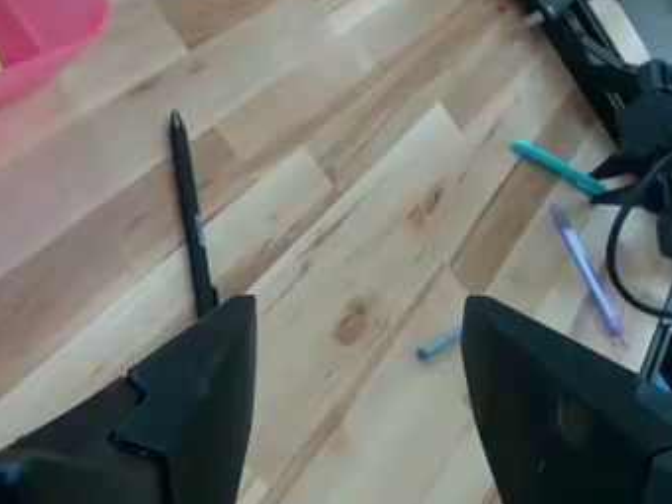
Query: Depth reading at the spot at column 131, row 273? Report lengths in millimetres.
Result: 336 millimeters.
Query: Which is the closer of the two, the spot at column 576, row 315 or the spot at column 455, row 406?
Result: The spot at column 455, row 406.
Query: Say the depth of the spot at column 562, row 489. Report lengths in millimetres.
Result: 78 millimeters.
Query: In this picture, how far from the camera is the spot at column 22, row 38? Report lengths in millimetres.
Result: 324 millimeters.
Query: How far is the spot at column 584, row 26 from where the picture was taken? Report lengths in millimetres.
Result: 676 millimeters.
Query: Give me the depth of the spot at column 196, row 208. Report lengths in millimetres.
Result: 359 millimeters.
Query: What's the length of the vector from the spot at column 576, row 315 to the spot at column 131, row 273? Report lengths in millimetres.
Result: 396 millimeters.
